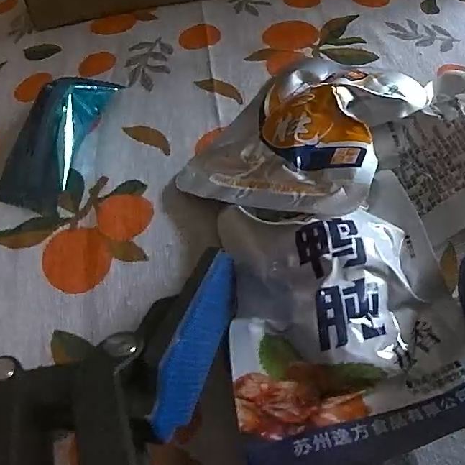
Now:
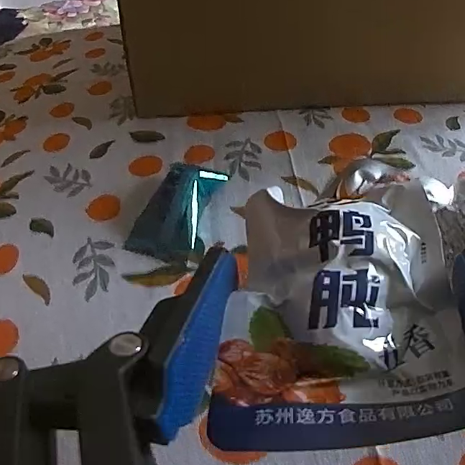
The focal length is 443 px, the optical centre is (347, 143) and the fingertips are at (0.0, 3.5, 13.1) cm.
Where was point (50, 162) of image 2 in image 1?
out of view
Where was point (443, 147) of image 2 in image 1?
[417, 35]
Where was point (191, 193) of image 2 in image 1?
[64, 114]
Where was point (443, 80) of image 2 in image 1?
out of view
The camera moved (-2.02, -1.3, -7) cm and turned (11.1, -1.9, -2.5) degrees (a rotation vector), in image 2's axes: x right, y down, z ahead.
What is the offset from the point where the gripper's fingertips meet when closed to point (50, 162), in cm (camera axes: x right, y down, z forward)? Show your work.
Match in image 1: out of view, so can't triangulate
Estimated depth ≈ 23.4 cm
Right of the camera ≈ -18.8 cm
Down from the camera ≈ 1.2 cm
From the fingertips = (right, down, depth) - fingertips = (-18.8, 1.2, 23.4) - (0.0, 3.5, 13.1) = (-18.8, -2.3, 10.3) cm
Between the fingers? no
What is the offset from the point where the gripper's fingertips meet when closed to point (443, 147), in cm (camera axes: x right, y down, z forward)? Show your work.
Match in image 1: (417, 35)
Lens distortion: too large to triangulate
Estimated depth ≈ 29.0 cm
Right of the camera = (x - centre x) * depth / focal length = (443 - 347) * 29.0 / 443 = 6.3 cm
Down from the camera = (y - centre y) * depth / focal length = (147 - 143) * 29.0 / 443 = 0.3 cm
From the fingertips = (right, down, depth) - fingertips = (6.3, 0.3, 29.0) - (0.0, 3.5, 13.1) = (6.3, -3.2, 15.9) cm
Between the fingers? no
